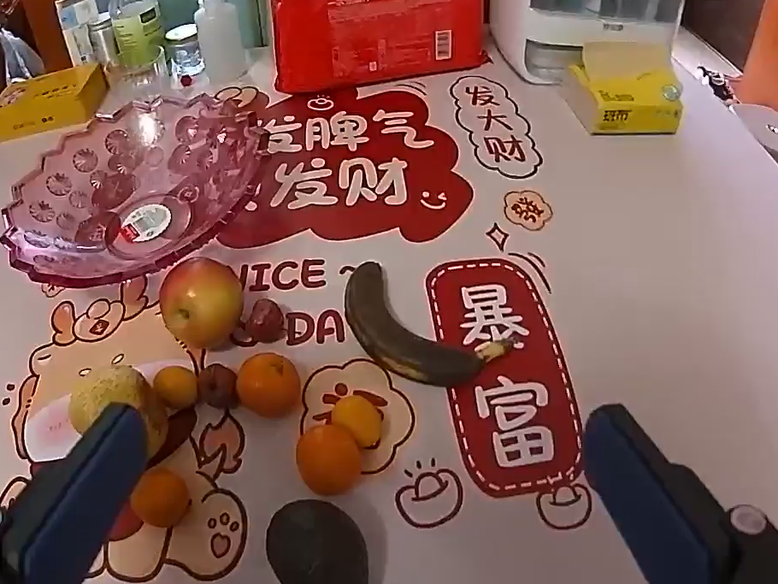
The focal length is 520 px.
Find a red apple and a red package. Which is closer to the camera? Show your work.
Red apple: pixel (199, 293), depth ≈ 37.0 cm
Red package: pixel (351, 31), depth ≈ 60.7 cm
Comparison: 37.0 < 60.7
Closer to the camera: red apple
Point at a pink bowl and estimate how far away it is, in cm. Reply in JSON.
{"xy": [138, 189], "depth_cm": 53.9}
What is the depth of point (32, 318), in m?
0.425
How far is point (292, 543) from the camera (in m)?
0.256
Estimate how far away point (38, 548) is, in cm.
6.2
